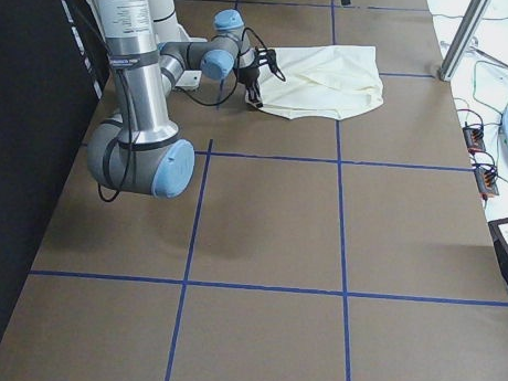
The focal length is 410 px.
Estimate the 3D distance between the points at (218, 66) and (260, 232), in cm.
44.7
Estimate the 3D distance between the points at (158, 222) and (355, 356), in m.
0.60
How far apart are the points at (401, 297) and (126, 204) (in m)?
0.77
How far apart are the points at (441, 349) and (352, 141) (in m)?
0.62
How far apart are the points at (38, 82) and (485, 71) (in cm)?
158.8
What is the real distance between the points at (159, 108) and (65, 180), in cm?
63.1
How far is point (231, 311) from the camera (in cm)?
98.2
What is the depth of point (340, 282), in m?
1.02
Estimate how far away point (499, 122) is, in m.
1.46
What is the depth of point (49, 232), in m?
1.11
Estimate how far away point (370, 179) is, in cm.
120.1
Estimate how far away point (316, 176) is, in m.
1.21
